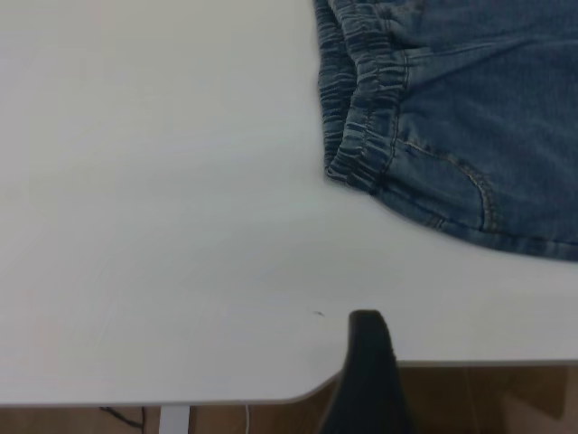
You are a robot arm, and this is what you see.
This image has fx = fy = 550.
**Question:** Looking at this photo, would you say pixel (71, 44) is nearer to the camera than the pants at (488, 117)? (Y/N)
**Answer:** N.

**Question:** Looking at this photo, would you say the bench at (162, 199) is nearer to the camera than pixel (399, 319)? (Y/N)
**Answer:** N.

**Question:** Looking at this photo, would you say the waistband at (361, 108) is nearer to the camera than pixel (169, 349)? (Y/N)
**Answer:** N.

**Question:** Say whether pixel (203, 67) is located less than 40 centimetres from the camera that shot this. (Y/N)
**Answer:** N.

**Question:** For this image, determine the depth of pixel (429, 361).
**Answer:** ~39 centimetres.

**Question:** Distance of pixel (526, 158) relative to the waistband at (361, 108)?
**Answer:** ~14 centimetres.

